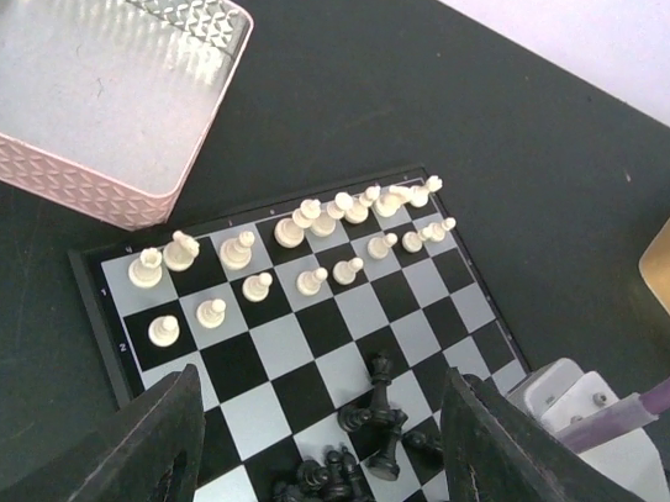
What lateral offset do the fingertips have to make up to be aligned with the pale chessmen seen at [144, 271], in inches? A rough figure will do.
I'd say 4 in to the left.
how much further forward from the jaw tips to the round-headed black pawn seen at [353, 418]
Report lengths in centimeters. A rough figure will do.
Around 13 cm forward.
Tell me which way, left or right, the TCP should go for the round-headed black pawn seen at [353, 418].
Going by the photo, right.
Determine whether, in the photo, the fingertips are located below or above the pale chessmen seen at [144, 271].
The fingertips appear below the pale chessmen seen at [144, 271] in the photo.
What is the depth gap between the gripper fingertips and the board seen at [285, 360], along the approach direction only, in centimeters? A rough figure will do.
About 15 cm, forward only.
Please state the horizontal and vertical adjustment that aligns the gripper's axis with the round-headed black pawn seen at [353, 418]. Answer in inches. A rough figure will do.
Move the gripper 1 in to the right and 6 in down.
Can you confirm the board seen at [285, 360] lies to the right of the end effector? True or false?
False.
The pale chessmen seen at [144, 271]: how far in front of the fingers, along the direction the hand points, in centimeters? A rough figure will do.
Approx. 15 cm.
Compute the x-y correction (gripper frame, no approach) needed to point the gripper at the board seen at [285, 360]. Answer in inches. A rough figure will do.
The alignment correction needed for the board seen at [285, 360] in gripper coordinates is 1 in to the left and 5 in down.
